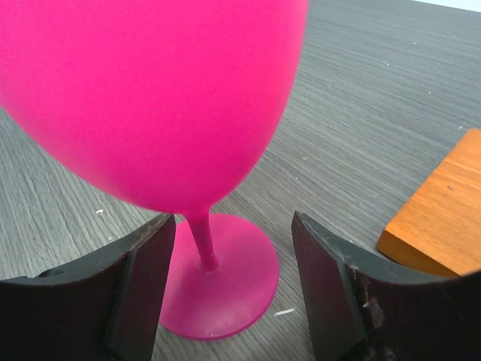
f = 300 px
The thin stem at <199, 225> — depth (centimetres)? 11.9 centimeters
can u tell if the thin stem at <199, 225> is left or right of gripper left
